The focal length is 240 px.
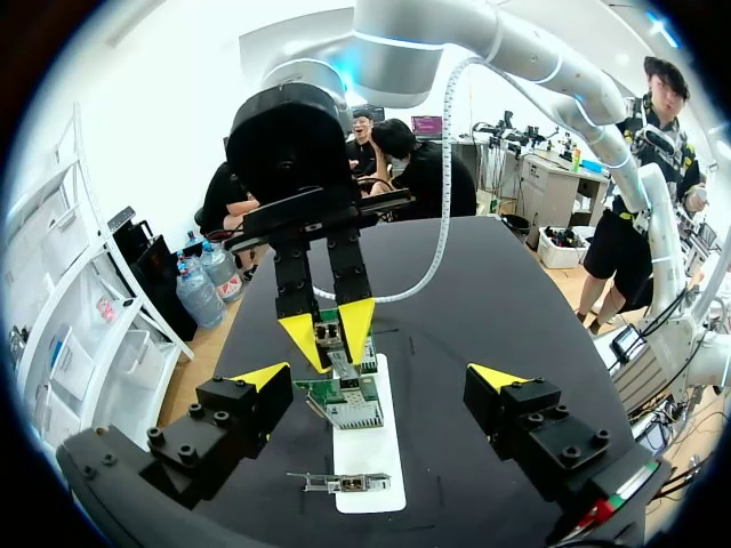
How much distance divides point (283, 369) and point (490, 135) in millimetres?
2696

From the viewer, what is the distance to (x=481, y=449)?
223mm

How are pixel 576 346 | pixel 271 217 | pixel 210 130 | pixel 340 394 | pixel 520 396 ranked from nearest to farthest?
pixel 520 396
pixel 271 217
pixel 340 394
pixel 576 346
pixel 210 130

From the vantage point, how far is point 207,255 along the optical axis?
1404 mm

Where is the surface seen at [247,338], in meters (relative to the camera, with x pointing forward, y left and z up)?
(0.391, 0.241, -0.110)

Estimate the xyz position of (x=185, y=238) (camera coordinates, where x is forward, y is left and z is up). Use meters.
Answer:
(1.704, 1.795, 0.386)

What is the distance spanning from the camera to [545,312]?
370 millimetres

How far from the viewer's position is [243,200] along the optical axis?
145.9cm

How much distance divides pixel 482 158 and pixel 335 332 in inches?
104.48

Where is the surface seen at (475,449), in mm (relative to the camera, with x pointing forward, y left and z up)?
(225, -122, -211)

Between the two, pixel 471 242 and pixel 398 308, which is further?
pixel 471 242

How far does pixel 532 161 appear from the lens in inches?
57.05

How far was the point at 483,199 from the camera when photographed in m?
1.921

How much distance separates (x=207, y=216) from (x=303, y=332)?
1807mm

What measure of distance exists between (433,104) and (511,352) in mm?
2708

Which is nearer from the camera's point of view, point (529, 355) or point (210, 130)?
point (529, 355)

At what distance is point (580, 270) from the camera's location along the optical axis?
147.9cm

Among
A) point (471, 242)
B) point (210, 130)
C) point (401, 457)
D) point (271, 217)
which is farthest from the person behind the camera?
point (210, 130)

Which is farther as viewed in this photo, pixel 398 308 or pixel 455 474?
pixel 398 308

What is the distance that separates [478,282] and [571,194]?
182.0 centimetres

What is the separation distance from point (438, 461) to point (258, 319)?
1.294 feet

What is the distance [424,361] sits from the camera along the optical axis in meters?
0.336

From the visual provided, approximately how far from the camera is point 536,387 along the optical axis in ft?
0.214
